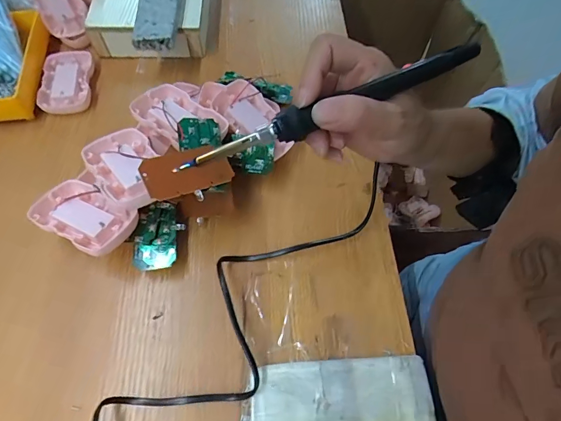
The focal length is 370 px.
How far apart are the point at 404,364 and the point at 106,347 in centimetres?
24.9

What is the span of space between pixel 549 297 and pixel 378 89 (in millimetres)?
157

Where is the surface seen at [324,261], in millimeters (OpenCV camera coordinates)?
(41, 48, 342)

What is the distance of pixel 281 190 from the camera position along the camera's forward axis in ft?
1.232

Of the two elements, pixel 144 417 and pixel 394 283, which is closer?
pixel 144 417

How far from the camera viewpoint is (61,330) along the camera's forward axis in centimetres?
32.8

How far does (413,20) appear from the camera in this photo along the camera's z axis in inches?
40.28

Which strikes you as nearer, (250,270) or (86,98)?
(250,270)

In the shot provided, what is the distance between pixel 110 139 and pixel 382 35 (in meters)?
0.954

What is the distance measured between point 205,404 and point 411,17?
1.074 m

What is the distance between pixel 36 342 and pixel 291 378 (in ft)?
0.751

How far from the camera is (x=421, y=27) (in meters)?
1.073

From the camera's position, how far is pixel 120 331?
0.314 meters

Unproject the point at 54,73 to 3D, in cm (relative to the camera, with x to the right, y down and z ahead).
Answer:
(-26.4, -15.9, 42.4)

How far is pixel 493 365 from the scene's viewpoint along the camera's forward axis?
0.305 meters

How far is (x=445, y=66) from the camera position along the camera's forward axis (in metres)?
0.239

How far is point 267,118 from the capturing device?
385mm

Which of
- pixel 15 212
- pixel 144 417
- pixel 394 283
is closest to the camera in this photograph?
pixel 144 417

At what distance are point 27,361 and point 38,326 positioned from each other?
0.098 ft

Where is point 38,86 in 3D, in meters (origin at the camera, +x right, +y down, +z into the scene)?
(-0.273, -0.140, 0.411)

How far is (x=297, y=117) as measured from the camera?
0.227 m

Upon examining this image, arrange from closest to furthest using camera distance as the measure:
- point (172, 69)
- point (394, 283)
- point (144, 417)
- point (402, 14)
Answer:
point (144, 417), point (394, 283), point (172, 69), point (402, 14)

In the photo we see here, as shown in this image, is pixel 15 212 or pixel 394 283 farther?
pixel 15 212
